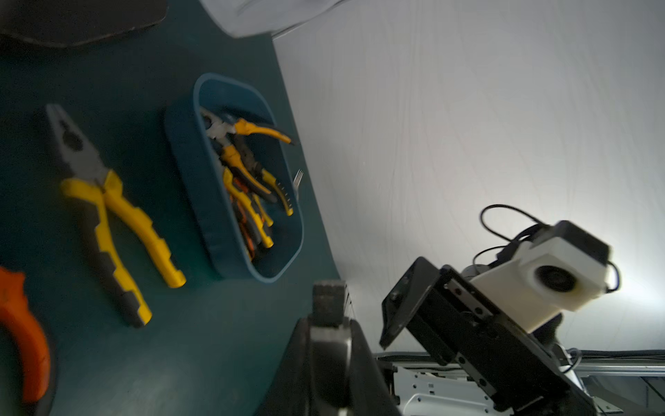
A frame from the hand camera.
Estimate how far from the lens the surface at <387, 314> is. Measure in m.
I'd say 0.208 m.
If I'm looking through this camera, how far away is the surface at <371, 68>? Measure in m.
About 0.599 m from the camera.
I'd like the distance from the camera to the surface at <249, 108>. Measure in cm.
The camera is 35.9 cm from the surface at <249, 108>.
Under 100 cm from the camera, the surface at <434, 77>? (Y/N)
Y
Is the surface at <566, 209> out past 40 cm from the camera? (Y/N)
Y
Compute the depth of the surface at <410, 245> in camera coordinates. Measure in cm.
68.3 cm, roughly.
